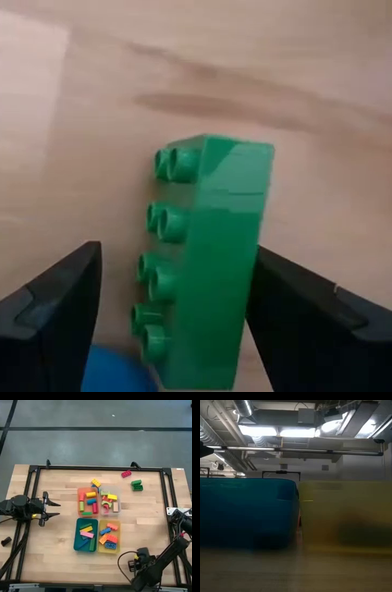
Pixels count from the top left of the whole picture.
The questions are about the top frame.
the green brick @ column 212, row 256 horizontal offset from tool tip: right 7mm
Camera frame vertical offset sign from the gripper axis for the green brick @ column 212, row 256: up
